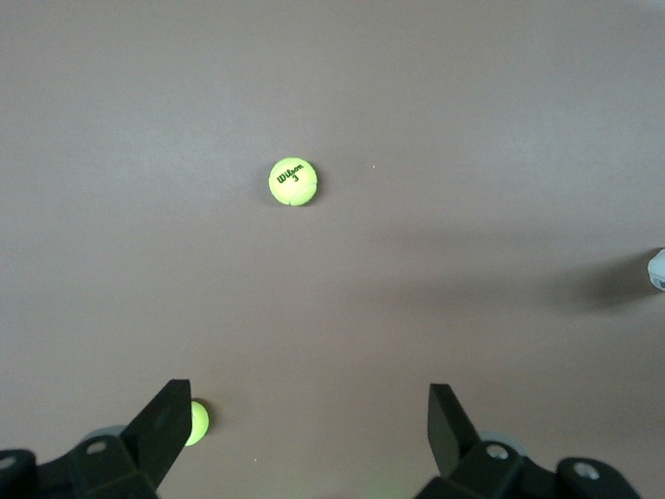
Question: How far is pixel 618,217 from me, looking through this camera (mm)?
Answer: 632 mm

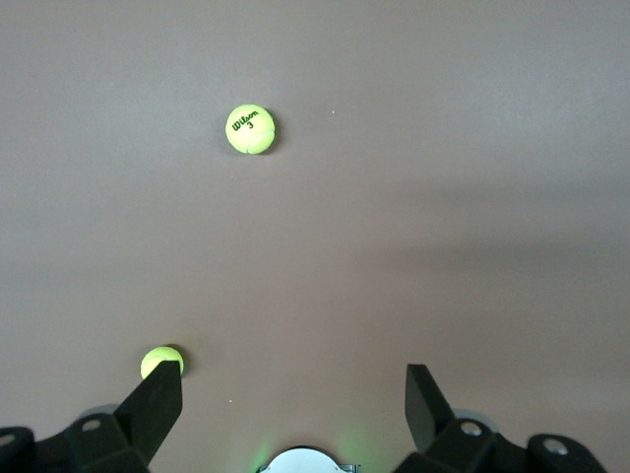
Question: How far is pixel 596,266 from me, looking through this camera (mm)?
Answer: 616 mm

